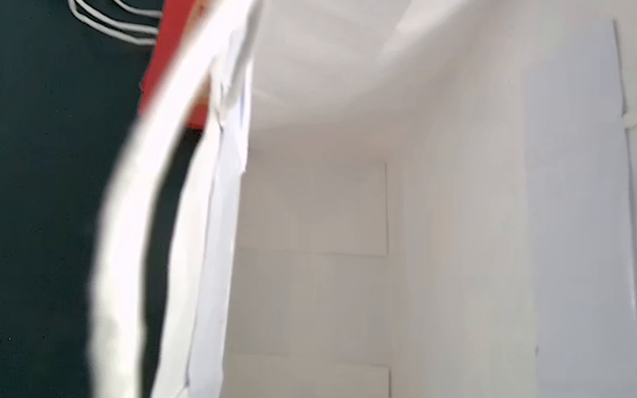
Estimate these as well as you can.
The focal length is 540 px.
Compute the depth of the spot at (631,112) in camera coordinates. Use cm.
15.4

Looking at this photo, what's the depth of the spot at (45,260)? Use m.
0.372

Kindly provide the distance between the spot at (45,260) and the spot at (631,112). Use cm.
36.0

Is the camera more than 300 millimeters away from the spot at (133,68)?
yes

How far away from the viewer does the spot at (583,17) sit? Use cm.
16.9

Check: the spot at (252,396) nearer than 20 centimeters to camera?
no

